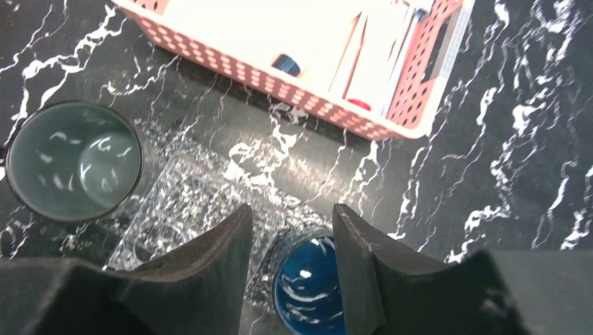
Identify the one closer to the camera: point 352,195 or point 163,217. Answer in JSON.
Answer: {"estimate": "point 163,217"}
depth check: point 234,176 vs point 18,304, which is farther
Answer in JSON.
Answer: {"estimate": "point 234,176"}
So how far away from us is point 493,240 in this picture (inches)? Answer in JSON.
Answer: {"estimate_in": 14}
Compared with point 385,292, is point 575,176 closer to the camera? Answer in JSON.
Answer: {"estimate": false}
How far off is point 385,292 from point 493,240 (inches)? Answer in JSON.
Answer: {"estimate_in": 15}
